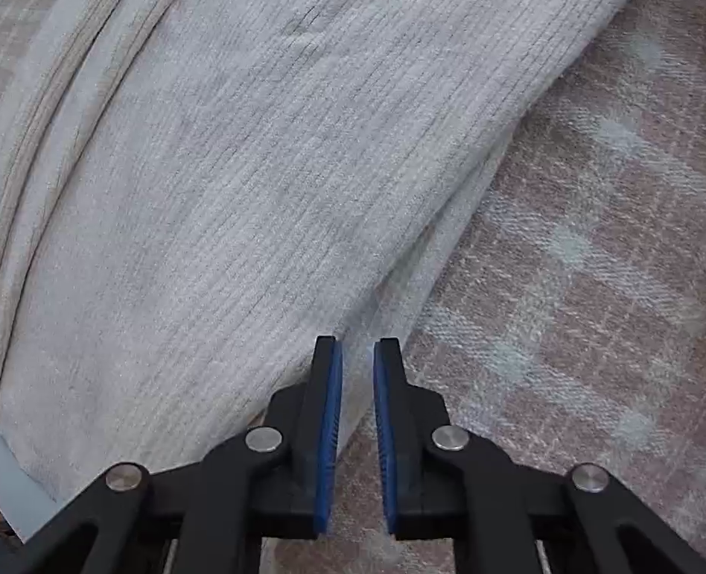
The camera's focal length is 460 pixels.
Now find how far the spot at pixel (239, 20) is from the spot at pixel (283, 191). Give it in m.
0.076
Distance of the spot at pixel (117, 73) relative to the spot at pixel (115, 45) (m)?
0.015
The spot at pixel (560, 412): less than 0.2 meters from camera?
yes
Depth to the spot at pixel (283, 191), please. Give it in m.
0.139
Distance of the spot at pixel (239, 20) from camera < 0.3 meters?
yes
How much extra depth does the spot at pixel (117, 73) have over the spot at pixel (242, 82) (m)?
0.025
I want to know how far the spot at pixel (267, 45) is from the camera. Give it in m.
0.143
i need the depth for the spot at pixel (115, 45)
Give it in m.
0.169
